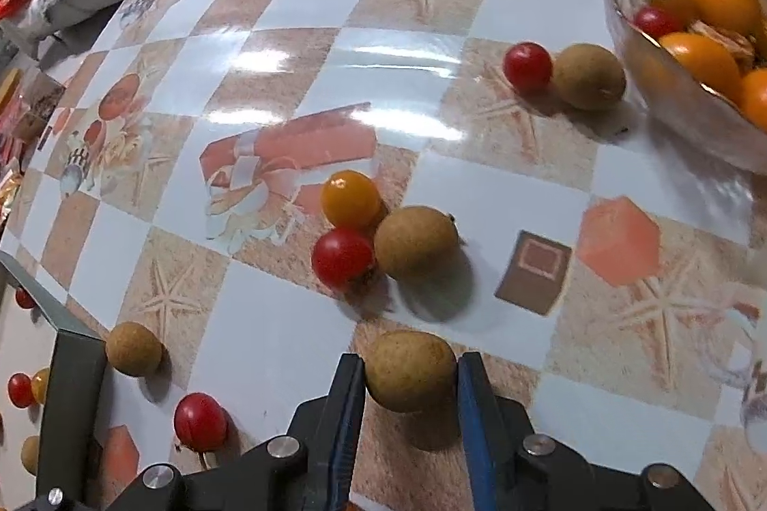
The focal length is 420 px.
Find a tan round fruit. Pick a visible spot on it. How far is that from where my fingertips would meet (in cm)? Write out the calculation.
Where the fingertips would meet: at (411, 377), depth ~ 12.9 cm
Tan round fruit: at (409, 367), depth ~ 11.2 cm
Ahead = object depth - fingertip depth = 11.2 - 12.9 = -1.7 cm
Right of the fingertips ~ -0.1 cm
Down from the fingertips ~ -0.8 cm
Distance = sqrt(ahead**2 + right**2 + down**2) = sqrt((-1.7)**2 + (-0.1)**2 + (-0.8)**2) = 1.9 cm
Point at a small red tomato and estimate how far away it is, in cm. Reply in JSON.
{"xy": [526, 65], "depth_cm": 14.1}
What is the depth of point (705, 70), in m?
0.105
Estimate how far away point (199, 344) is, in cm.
16.5
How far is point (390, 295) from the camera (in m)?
0.148
